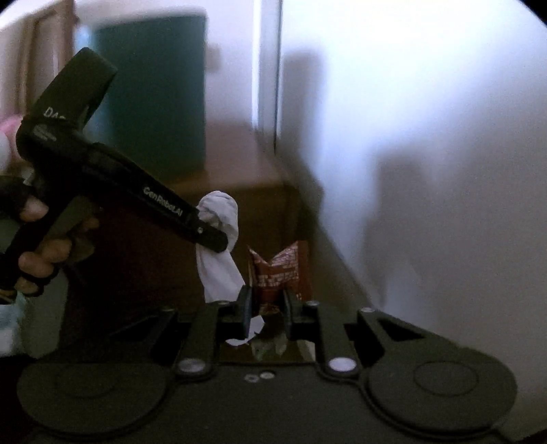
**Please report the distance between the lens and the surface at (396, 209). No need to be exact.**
328mm.

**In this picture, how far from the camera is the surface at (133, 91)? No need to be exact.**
325mm.

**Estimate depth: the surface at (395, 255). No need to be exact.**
343mm.

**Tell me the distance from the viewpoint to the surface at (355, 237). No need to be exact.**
440mm.

